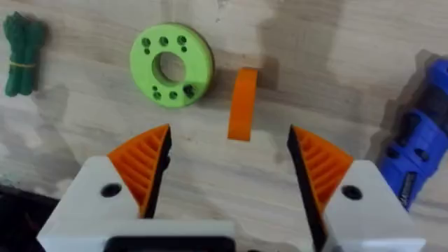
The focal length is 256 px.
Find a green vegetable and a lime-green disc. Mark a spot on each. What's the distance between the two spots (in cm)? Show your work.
Green vegetable: pixel (21, 52), depth ≈ 28.3 cm
Lime-green disc: pixel (171, 64), depth ≈ 28.7 cm
Offset across the image ≈ 16.6 cm
Depth offset = 28.7 − 28.3 = 0.4 cm
Distance = √(offset across the image² + depth offset²) = √(16.6² + 0.4²) = 16.6 cm
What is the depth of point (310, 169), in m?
0.128
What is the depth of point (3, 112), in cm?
35.2
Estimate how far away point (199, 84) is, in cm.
27.3
